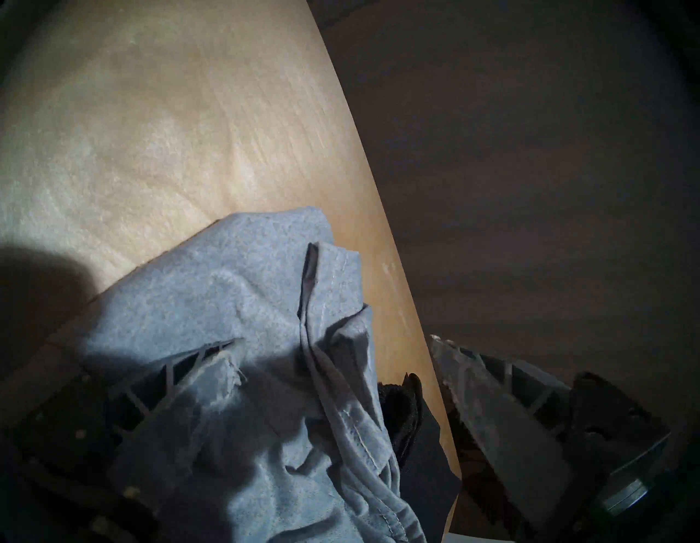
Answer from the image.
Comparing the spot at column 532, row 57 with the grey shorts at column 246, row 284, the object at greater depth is the spot at column 532, row 57.
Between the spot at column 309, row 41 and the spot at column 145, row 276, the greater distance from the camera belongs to the spot at column 309, row 41.
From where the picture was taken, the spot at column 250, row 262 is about 12.7 cm away.
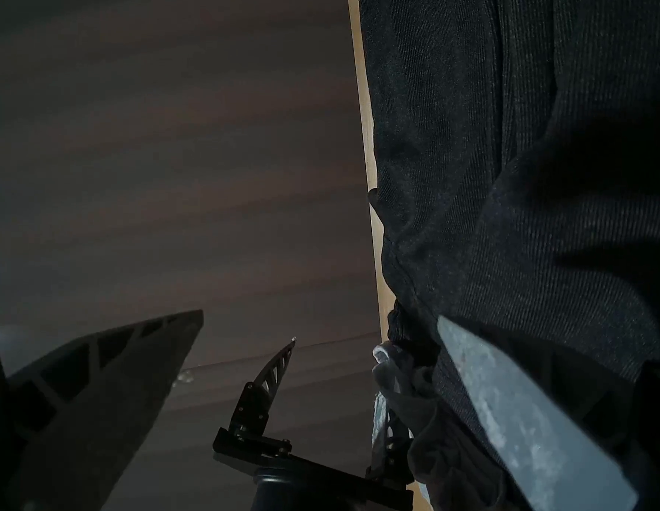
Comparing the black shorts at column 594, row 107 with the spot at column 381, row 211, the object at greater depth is the spot at column 381, row 211.
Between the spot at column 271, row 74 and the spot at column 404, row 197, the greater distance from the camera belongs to the spot at column 271, row 74.
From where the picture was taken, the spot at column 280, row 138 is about 89.3 cm away.
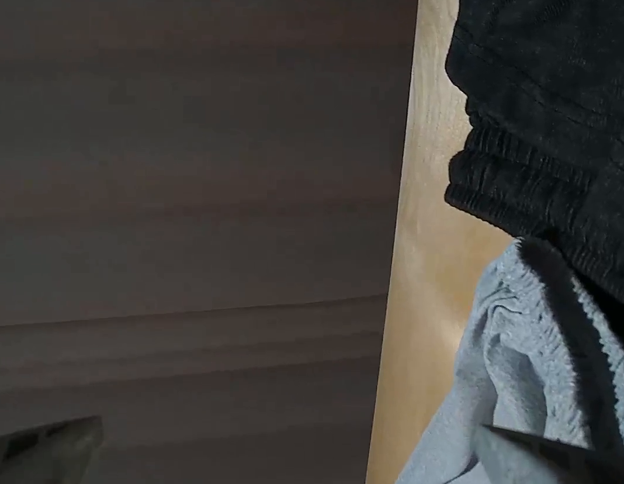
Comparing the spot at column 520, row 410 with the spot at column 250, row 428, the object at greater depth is the spot at column 250, row 428.
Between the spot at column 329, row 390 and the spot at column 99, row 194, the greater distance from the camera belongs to the spot at column 329, row 390.
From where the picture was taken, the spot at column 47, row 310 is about 100.5 cm away.
